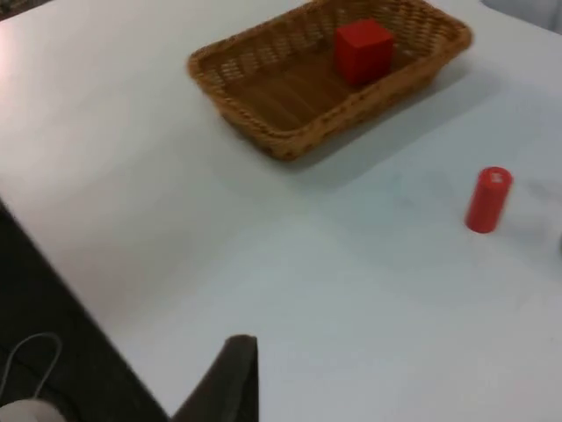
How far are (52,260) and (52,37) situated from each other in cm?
43.0

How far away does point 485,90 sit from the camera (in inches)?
25.24

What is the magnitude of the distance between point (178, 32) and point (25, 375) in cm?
90.6

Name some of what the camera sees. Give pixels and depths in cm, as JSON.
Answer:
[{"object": "basket", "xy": [264, 132], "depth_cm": 52.4}, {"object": "cube", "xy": [362, 52], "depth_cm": 60.3}, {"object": "cylinder", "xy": [489, 199], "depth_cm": 46.2}]

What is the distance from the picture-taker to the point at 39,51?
757mm

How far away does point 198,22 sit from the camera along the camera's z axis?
787 millimetres

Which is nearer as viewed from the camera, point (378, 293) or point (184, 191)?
point (378, 293)

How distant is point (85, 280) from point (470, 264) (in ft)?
1.124

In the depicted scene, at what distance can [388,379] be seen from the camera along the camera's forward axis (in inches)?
16.02

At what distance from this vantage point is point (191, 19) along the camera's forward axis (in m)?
0.792

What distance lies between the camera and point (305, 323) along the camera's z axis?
0.442 metres

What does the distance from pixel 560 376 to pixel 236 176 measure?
345 millimetres

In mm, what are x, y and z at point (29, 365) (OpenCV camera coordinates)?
(-589, 327, 1271)

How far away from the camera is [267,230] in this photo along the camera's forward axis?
51.2 centimetres

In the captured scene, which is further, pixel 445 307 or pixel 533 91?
pixel 533 91

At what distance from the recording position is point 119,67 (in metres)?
0.718

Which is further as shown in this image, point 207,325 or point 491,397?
point 207,325

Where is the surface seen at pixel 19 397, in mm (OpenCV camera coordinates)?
(-586, 387, 1218)
